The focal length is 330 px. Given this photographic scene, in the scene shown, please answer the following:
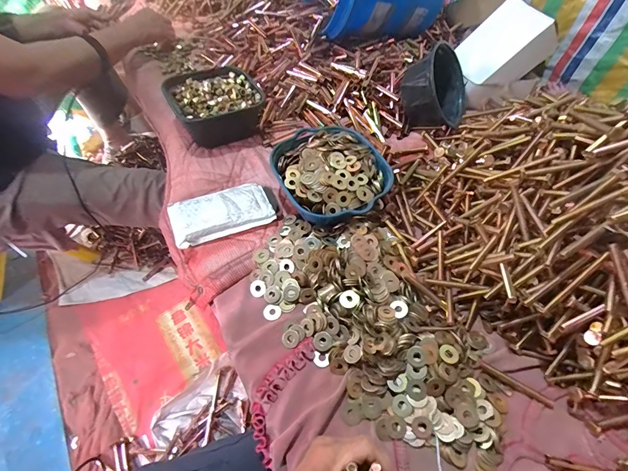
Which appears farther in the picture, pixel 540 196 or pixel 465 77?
pixel 465 77

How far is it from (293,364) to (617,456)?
0.413 meters

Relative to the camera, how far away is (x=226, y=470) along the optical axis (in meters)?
0.433

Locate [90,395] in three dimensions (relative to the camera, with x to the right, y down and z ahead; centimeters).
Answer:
(-56.1, 40.4, 82.4)

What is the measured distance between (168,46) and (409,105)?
0.683 metres

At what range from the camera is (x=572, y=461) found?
393 millimetres

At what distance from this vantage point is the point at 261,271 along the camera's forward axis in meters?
0.520

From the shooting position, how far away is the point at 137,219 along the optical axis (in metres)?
0.881

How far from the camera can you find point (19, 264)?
3.308 ft

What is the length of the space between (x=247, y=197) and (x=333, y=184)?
6.18 inches

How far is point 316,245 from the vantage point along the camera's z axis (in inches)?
20.17

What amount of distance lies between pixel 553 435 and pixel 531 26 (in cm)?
73.5

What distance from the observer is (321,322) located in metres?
0.461

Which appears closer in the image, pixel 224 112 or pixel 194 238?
pixel 194 238

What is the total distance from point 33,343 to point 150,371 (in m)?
0.334

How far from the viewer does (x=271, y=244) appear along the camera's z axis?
540 mm

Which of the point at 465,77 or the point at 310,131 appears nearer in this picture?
the point at 310,131

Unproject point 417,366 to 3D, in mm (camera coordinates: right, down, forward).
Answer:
(133, 168, 421)

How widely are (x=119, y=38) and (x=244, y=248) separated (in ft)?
2.110

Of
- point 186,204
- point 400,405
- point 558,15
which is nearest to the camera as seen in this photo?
point 400,405

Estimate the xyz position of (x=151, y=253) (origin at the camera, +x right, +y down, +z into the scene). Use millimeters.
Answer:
(-511, 57, 1031)

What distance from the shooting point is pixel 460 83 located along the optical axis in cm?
71.8

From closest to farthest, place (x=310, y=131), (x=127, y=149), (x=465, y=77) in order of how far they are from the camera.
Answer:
(x=310, y=131) < (x=465, y=77) < (x=127, y=149)
